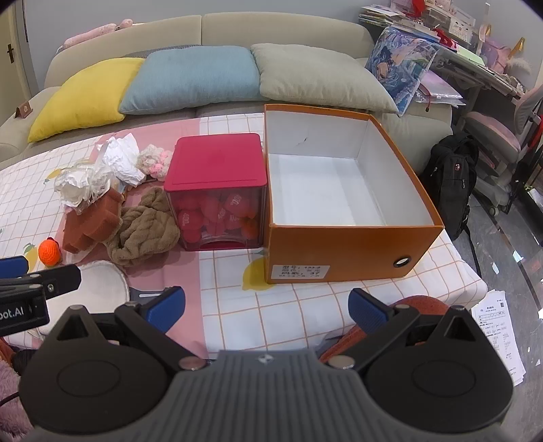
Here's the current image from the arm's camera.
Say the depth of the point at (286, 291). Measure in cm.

Approx. 31.7cm

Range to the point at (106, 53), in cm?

Approx. 90.2cm

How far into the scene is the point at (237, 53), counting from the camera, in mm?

Approx. 705mm

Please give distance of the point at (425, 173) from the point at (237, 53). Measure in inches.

Approx. 32.4in

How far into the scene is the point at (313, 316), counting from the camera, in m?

Approx. 0.295m

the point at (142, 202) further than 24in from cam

No

